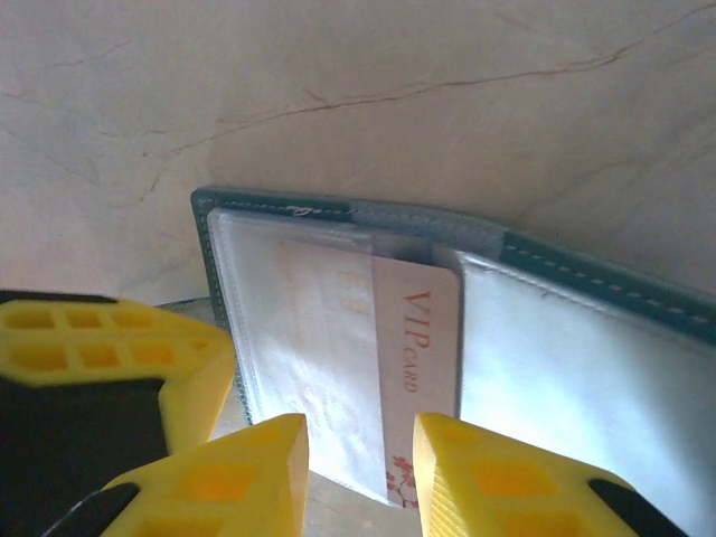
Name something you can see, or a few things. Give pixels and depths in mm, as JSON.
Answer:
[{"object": "teal card holder", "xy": [582, 271], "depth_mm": 88}, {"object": "credit card", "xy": [420, 336], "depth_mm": 108}, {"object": "tabletop", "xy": [336, 90], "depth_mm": 103}]

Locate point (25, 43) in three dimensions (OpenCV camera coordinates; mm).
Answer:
(-116, -81, 155)

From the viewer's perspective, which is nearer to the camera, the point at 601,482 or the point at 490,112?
the point at 601,482

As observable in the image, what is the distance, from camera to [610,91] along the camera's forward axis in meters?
0.077

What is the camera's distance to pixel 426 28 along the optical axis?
0.088 metres

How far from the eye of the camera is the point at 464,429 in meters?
0.080

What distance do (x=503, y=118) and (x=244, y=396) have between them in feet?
0.424

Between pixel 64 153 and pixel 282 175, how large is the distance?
0.356 ft

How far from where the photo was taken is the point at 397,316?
0.357ft

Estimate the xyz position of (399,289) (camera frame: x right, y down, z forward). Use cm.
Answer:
(1.1, 0.5, 10.6)

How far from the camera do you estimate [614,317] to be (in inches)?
3.26

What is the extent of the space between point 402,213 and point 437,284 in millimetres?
19

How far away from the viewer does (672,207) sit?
0.080 m

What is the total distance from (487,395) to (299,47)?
95mm

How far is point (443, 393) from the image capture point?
112 millimetres

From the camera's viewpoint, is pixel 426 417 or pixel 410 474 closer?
pixel 426 417

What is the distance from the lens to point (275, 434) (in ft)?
0.259
